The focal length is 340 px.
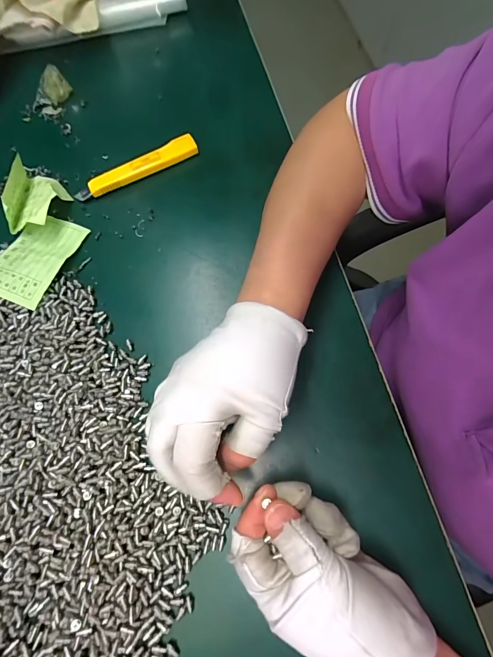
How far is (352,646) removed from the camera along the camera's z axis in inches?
6.66

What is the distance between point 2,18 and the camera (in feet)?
1.228

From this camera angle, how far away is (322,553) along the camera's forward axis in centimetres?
18.8

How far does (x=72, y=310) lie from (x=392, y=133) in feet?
0.969

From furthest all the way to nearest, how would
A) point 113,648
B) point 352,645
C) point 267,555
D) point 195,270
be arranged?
point 195,270
point 113,648
point 267,555
point 352,645

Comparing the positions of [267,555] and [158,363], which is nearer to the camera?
[267,555]

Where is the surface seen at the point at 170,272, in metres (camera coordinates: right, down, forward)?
(-0.070, -0.052, 0.320)

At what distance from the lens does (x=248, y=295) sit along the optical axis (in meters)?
0.231

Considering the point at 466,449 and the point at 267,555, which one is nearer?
the point at 267,555

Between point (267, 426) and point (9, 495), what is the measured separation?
0.668ft

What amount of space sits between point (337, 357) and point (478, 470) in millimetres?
120

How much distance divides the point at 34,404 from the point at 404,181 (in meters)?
0.339

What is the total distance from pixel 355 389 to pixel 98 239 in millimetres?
273

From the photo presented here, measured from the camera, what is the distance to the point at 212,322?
0.301 m

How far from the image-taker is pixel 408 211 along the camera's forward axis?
28.6cm

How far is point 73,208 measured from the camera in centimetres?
34.4

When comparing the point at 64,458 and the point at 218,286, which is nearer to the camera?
the point at 64,458

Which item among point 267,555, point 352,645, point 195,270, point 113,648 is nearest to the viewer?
point 352,645

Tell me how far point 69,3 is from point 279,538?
538mm

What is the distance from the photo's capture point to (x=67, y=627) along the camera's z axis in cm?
23.1

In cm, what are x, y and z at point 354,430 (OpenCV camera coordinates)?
(8.5, 8.0, 26.9)

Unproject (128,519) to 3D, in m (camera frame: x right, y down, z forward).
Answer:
(-0.086, 0.140, 0.251)

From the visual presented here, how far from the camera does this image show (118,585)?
23.8 cm
